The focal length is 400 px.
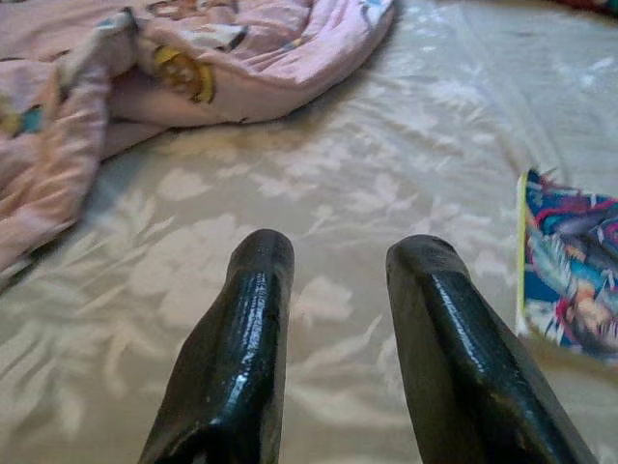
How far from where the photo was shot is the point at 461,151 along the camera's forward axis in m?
0.469

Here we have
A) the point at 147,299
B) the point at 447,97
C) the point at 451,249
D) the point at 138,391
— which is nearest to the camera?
the point at 451,249

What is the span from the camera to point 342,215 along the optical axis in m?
0.387

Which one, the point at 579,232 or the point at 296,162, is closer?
the point at 579,232

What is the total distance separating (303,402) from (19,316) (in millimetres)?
223

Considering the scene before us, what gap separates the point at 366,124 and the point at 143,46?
0.895 feet

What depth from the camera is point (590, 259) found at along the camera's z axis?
13.53 inches

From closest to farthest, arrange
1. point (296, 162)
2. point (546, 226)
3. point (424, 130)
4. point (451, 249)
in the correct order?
point (451, 249) → point (546, 226) → point (296, 162) → point (424, 130)

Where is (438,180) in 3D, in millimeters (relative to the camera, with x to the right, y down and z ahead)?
(140, -58, 431)

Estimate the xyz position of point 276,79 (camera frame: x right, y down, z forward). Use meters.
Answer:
(-0.041, -0.178, 0.457)

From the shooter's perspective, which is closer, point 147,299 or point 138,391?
point 138,391

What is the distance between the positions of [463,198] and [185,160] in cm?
30.3

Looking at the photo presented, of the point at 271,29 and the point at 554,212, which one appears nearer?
the point at 554,212

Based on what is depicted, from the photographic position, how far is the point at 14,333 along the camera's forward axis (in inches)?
11.23

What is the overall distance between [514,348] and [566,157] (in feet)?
1.656

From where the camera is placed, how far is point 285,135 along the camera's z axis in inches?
18.81

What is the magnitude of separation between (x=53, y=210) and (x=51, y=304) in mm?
85

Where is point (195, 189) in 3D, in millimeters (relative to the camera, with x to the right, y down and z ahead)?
(-119, -44, 404)

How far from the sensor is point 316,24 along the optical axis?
0.626 m

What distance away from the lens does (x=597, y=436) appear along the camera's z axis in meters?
0.252

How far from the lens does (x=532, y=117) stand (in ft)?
1.735

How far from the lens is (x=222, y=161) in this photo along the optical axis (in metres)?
0.438

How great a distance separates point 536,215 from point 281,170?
26.0cm
